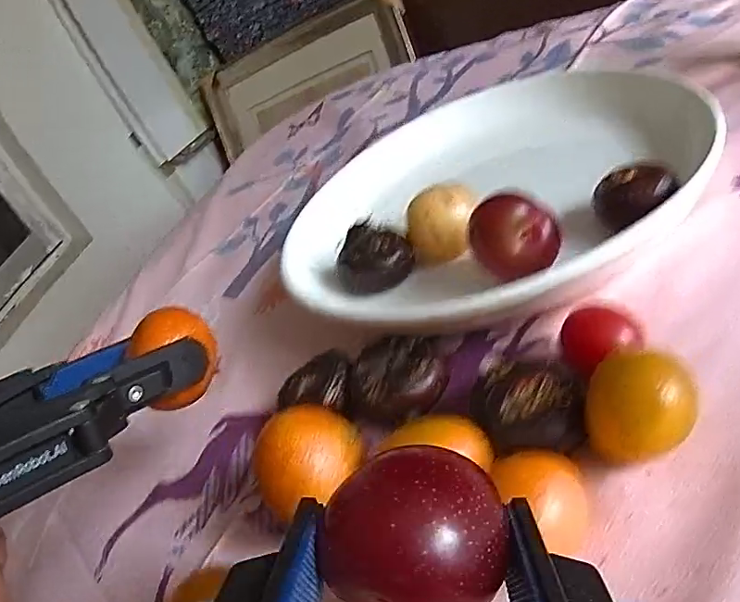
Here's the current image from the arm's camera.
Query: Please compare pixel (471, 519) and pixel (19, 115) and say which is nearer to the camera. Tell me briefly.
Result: Pixel (471, 519) and pixel (19, 115) differ in depth, and the closer of them is pixel (471, 519).
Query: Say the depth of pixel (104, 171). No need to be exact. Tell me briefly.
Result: The camera sees pixel (104, 171) at a depth of 55 inches.
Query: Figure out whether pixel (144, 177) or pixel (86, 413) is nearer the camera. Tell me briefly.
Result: In the comparison between pixel (86, 413) and pixel (144, 177), the closer to the camera is pixel (86, 413).
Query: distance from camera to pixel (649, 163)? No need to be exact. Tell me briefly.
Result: Looking through the camera, pixel (649, 163) is about 9 inches away.
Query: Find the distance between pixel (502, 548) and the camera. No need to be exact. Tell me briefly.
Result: The distance from the camera to pixel (502, 548) is 4 inches.
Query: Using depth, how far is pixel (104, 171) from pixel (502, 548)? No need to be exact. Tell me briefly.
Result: Straight-line distance, pixel (104, 171) to pixel (502, 548): 61 inches.
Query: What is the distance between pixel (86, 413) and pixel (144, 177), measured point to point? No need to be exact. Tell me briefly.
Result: The segment joining pixel (86, 413) and pixel (144, 177) has a length of 58 inches.
